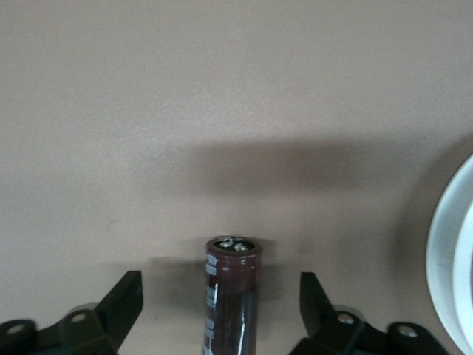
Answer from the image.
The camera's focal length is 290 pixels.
### Current distance from fingertips to the electrolytic capacitor (meters)? A rough figure will do. Return JSON.
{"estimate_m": 0.02}

